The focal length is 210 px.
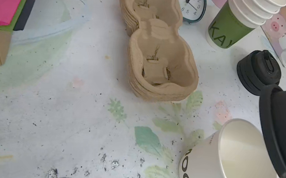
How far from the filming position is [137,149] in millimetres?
310

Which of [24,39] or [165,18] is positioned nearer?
[24,39]

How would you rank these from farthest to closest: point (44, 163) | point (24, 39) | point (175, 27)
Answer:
1. point (175, 27)
2. point (24, 39)
3. point (44, 163)

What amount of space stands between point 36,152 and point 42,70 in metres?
0.10

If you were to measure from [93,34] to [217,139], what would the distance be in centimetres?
24.7

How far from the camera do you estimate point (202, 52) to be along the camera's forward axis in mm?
440

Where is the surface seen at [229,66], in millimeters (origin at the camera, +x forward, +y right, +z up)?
(453, 196, 47)

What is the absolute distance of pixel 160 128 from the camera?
33.4 cm

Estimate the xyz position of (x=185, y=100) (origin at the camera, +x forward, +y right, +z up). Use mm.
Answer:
(373, 77, -18)

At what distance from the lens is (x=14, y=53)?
0.999ft

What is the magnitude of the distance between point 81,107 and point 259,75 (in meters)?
0.34

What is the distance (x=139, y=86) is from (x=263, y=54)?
313 mm

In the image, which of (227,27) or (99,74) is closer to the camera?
(99,74)

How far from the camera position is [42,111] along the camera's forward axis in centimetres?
28.8

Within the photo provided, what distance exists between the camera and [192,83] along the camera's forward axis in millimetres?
307

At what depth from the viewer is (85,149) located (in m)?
0.29

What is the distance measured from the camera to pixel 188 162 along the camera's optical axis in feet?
0.96
